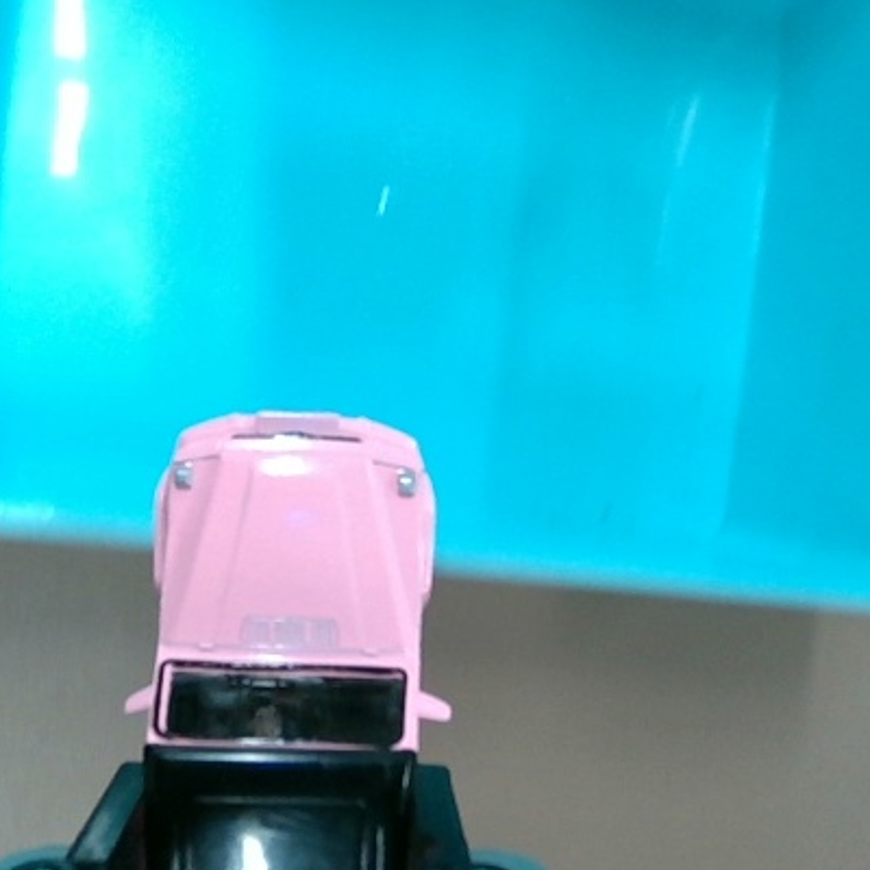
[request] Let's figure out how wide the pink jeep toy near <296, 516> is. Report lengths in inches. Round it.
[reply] 2 inches
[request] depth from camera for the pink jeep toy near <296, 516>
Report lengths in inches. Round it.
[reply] 6 inches
